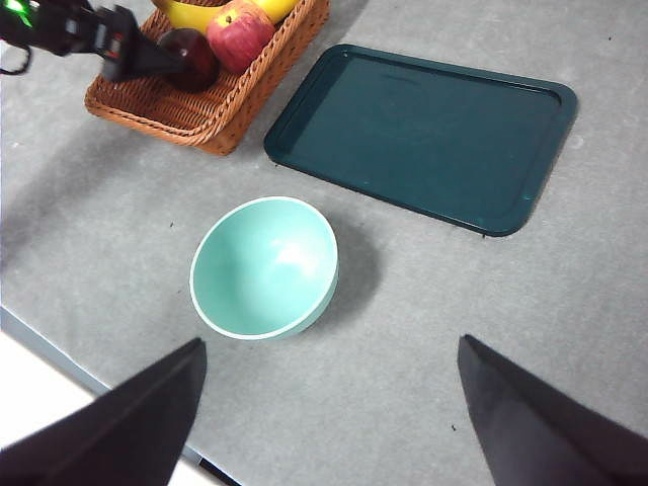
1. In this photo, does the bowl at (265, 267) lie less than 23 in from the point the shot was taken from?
Yes.
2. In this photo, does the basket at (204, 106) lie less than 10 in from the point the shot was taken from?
No.
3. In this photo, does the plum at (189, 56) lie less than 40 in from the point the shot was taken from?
Yes.
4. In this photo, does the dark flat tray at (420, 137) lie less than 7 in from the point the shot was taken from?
No.
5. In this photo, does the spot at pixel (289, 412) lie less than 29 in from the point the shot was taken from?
Yes.
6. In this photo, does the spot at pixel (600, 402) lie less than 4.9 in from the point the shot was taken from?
No.
